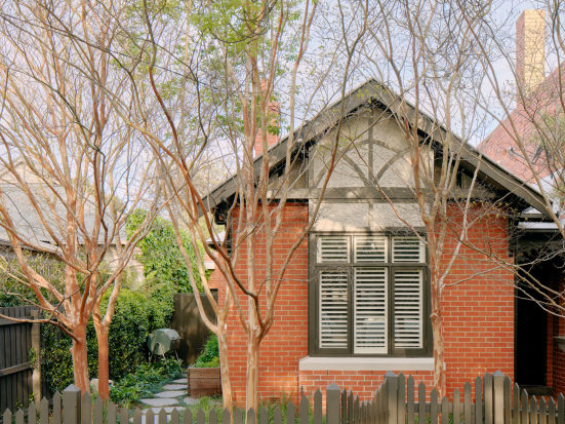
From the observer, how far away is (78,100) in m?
8.92

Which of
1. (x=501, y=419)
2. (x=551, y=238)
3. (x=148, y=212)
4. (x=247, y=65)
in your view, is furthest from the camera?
(x=551, y=238)

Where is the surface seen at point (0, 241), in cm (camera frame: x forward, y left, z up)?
(1484, 526, -56)

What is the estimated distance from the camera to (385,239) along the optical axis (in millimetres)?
11717

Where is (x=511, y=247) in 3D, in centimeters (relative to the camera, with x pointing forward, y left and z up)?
(1153, -354, -56)

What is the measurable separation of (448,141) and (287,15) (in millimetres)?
2811

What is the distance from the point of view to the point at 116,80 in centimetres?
909

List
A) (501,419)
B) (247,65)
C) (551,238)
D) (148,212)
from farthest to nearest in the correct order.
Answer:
(551,238) → (148,212) → (247,65) → (501,419)

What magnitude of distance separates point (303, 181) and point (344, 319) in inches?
88.0

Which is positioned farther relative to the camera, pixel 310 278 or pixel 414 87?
pixel 310 278

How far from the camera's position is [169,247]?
2444 centimetres

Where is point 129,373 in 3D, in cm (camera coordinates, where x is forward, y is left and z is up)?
(1582, 309, -328)

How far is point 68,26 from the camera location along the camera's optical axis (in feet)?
27.9

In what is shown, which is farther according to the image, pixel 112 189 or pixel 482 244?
pixel 482 244

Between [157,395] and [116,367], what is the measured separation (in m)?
1.30

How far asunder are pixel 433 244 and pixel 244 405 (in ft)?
13.1

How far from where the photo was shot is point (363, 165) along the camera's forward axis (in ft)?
38.2

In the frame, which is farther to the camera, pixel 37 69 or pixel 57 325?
pixel 57 325

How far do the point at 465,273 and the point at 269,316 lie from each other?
3902mm

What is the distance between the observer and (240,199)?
10.2m

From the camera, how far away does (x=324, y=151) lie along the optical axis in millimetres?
10897

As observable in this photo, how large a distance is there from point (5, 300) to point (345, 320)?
5221mm

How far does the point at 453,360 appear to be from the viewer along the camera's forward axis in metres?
11.7
